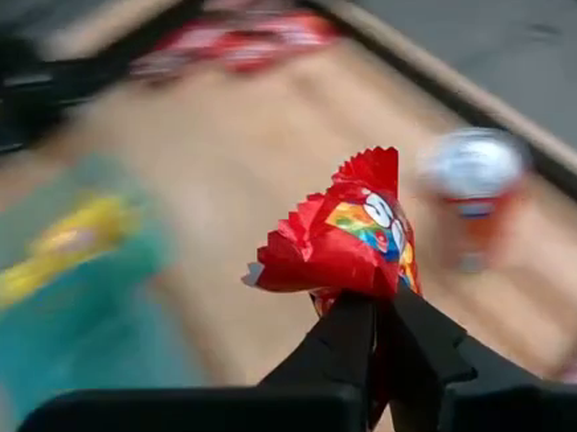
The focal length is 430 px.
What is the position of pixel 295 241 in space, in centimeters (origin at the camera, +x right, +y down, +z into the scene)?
(0.2, 0.5, 9.4)

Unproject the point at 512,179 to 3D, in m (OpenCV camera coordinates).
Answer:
(0.139, -0.023, 0.252)

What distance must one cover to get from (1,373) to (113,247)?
0.428 ft

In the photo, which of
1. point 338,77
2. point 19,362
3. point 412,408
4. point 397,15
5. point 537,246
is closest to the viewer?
point 412,408

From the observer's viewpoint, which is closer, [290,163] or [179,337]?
[179,337]

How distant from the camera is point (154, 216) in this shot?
0.481 metres

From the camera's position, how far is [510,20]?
63.00 inches

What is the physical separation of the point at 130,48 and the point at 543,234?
1.891 ft

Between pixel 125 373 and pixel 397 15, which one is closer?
pixel 125 373

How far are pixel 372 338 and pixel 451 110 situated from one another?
0.418 meters

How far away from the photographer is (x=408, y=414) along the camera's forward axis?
0.244 feet

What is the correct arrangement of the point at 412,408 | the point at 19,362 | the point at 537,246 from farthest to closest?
the point at 19,362
the point at 537,246
the point at 412,408

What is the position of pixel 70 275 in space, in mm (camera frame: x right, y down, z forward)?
(-177, 49, 374)

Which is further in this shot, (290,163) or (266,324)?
(290,163)

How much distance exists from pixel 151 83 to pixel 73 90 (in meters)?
0.100

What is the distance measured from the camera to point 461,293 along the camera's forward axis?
1.134 feet

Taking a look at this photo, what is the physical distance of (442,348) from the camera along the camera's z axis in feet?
0.216

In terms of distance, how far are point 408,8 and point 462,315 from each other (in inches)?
69.97

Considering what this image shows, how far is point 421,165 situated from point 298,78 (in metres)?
0.198

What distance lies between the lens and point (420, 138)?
432 mm

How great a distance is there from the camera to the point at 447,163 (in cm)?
27.0

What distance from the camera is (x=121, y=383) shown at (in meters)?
0.394

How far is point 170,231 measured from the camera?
464 millimetres
